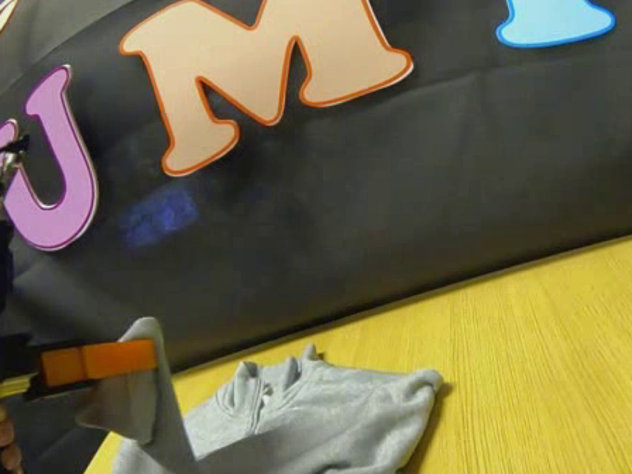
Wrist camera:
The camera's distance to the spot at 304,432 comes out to 41.9 centimeters.
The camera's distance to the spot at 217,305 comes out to 74.2 centimeters.
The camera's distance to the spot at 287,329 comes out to 74.5 centimeters.
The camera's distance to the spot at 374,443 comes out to 34.8 centimeters.
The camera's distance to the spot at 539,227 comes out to 58.5 centimeters.
